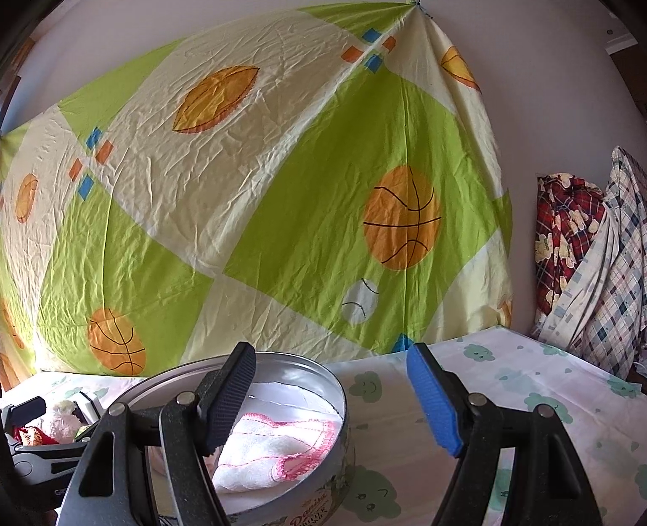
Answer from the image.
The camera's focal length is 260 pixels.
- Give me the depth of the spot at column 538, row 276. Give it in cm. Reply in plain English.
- The range from the camera to the spot at column 538, row 276 is 42.2 cm.
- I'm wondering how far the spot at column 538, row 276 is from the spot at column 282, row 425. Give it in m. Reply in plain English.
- The vector from the spot at column 282, row 425 to the spot at column 538, row 276 has a length of 0.570 m.
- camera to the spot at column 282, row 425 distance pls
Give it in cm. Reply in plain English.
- Looking through the camera, the spot at column 282, row 425 is about 22.4 cm away.
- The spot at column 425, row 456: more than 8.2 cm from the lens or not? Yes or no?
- yes
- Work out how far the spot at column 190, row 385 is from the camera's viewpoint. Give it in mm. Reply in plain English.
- The spot at column 190, row 385 appears at a camera distance of 304 mm.
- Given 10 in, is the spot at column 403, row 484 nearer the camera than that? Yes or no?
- yes
